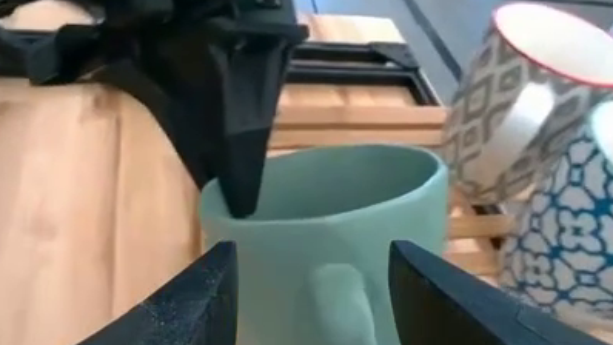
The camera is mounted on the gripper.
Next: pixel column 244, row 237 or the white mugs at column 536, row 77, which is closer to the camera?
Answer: pixel column 244, row 237
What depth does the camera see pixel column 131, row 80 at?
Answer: around 19.7 cm
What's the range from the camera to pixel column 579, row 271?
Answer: around 24.5 cm
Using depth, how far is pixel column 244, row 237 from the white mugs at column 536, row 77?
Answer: around 19.1 cm
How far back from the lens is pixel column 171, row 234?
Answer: around 46.8 cm
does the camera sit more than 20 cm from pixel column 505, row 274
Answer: yes
